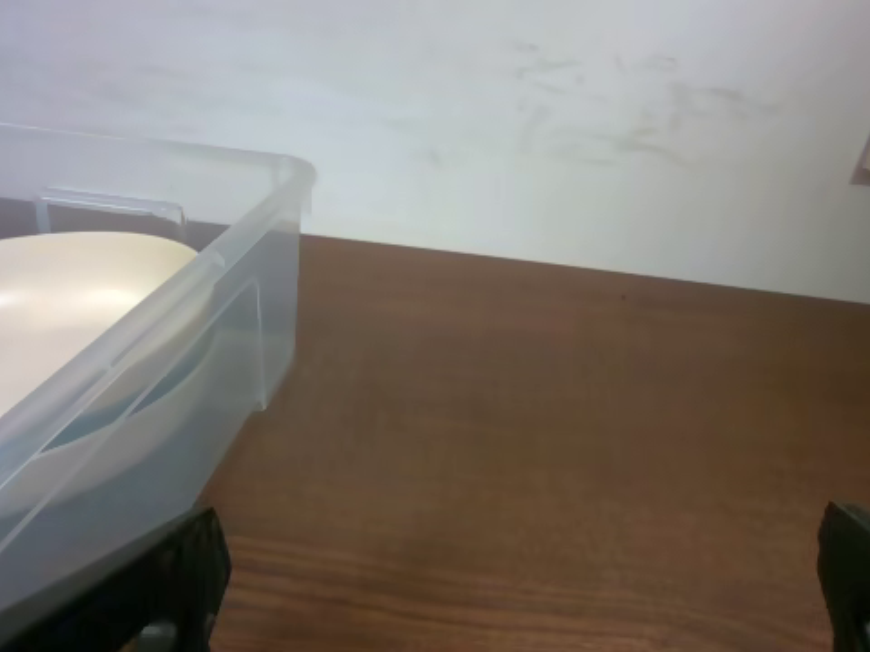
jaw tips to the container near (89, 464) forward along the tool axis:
9.9 cm
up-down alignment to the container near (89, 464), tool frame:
6.4 cm down
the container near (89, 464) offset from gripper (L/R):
15.4 cm left
